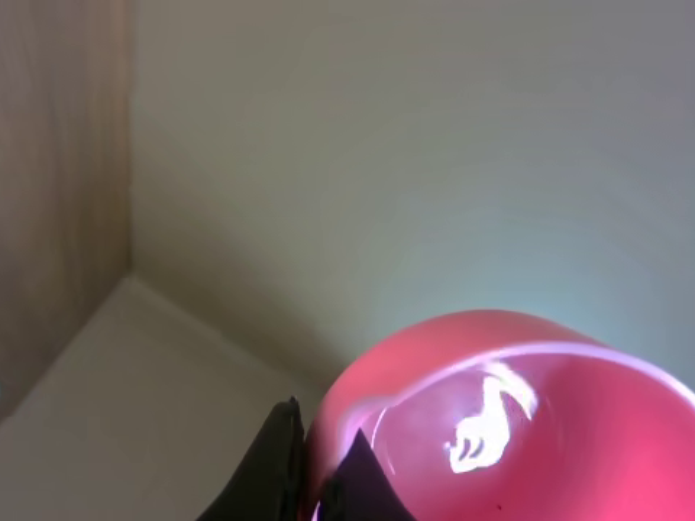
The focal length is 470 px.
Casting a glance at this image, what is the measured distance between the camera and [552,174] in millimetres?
350

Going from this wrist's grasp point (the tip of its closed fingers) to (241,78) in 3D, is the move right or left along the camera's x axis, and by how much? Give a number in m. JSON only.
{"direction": "left", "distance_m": 0.086}

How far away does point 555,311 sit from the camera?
0.463 meters

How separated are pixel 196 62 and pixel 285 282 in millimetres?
327

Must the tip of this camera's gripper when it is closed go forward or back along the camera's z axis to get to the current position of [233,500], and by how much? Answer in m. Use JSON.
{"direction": "back", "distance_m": 0.037}

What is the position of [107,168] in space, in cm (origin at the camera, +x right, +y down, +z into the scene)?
(-28.2, -10.8, 53.2)

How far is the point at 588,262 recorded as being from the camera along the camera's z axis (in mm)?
399

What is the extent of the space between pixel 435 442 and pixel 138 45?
449 mm

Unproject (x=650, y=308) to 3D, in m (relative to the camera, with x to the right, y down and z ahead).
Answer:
(0.253, 0.041, 0.408)

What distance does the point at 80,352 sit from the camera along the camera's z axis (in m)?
0.832

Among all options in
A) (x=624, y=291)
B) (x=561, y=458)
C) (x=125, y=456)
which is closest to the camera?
(x=561, y=458)

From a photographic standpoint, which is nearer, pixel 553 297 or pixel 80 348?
pixel 553 297

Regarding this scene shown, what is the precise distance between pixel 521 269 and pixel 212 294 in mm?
549

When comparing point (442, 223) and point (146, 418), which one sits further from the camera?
point (146, 418)

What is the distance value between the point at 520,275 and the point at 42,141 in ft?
1.445

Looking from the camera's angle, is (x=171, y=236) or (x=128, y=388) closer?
(x=171, y=236)

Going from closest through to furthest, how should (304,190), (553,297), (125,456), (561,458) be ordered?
1. (561,458)
2. (553,297)
3. (304,190)
4. (125,456)

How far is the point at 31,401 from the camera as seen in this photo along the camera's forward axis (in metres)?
0.770

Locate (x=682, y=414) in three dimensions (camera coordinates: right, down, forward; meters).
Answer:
(0.065, 0.030, 0.095)

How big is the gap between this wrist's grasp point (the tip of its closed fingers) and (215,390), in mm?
874

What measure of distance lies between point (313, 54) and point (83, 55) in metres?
0.190

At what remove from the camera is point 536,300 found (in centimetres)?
46.1

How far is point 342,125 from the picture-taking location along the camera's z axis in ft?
1.301

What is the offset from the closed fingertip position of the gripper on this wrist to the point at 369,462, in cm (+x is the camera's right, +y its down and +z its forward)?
(1.1, -0.4, -2.6)

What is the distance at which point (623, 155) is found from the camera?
0.317m

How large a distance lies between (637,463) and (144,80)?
1.624ft

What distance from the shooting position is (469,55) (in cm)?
30.7
